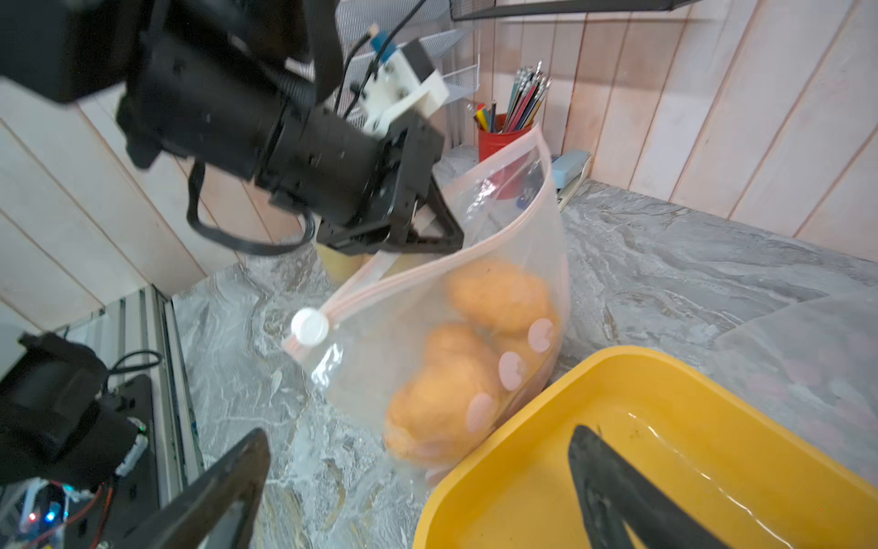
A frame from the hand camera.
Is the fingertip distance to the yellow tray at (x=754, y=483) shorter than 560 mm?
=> Yes
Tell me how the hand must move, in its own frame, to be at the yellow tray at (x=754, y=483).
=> Right by 241 mm; down by 140 mm; forward by 75 mm
